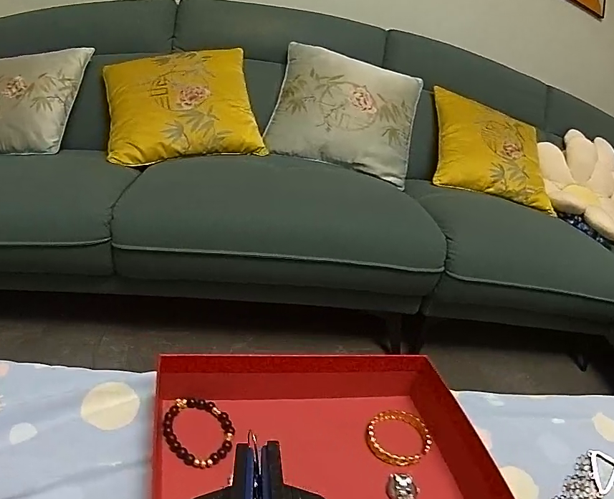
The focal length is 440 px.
The spot at pixel [574, 153] lies at roughly 1438 mm from the camera.
Between the spot at pixel [390, 130] and the spot at pixel [451, 305], the one lying at greater depth is the spot at pixel [390, 130].
Between the spot at pixel [235, 381] and the spot at pixel [36, 324], the greater distance from the camera belongs to the spot at pixel [36, 324].
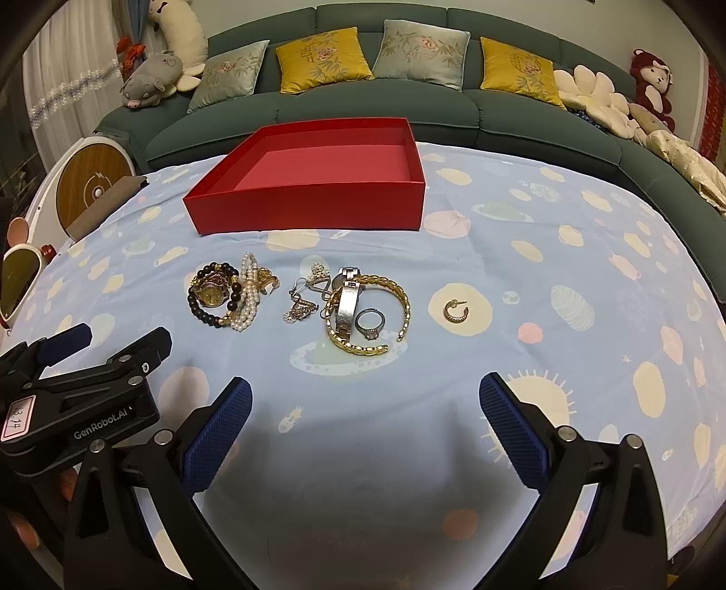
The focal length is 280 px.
The spot at pixel [132, 347] lies at roughly 105 mm from the camera.
Between the spot at pixel [232, 85] and the spot at pixel [336, 392], the one lying at greater depth is the spot at pixel [232, 85].
Between the spot at pixel [241, 489] and the spot at pixel [193, 324], the greater distance from the camera belongs to the spot at pixel [193, 324].
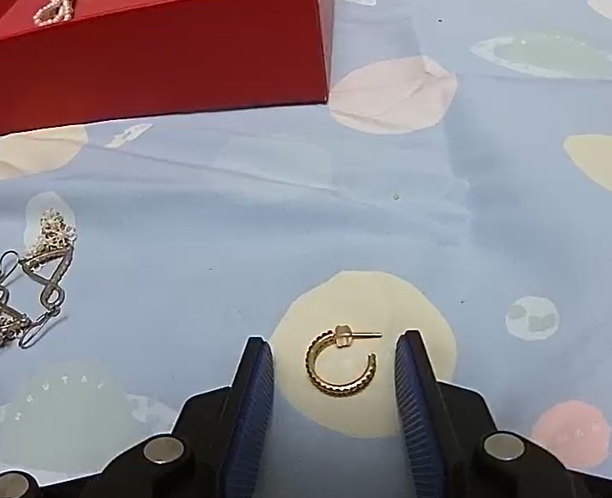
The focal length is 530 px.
The spot at pixel [145, 324] lies at roughly 143 mm from the camera.
Between the spot at pixel [443, 1] and the spot at pixel [501, 141], the one lying at greater depth is the spot at pixel [443, 1].
Between the spot at pixel [265, 269] and the spot at pixel [290, 136], the greater distance from the camera belongs to the spot at pixel [290, 136].
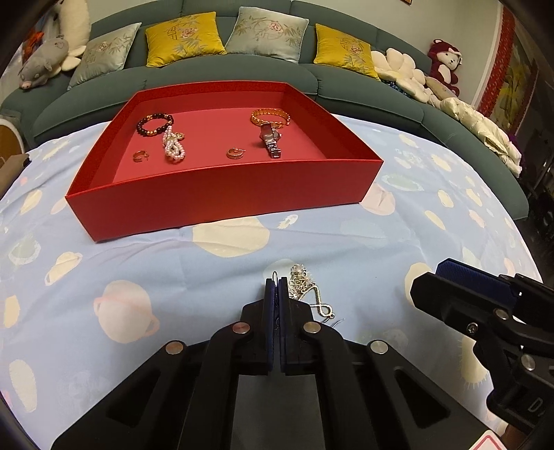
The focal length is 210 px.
The spot at pixel [276, 233] lies at roughly 155 mm from the camera.
Between the spot at pixel [302, 215] and the spot at pixel [137, 275], the one lying at greater depth is the spot at pixel [302, 215].
Between the spot at pixel [153, 196] and the spot at pixel [310, 192], the greater distance from the camera belongs to the spot at pixel [310, 192].
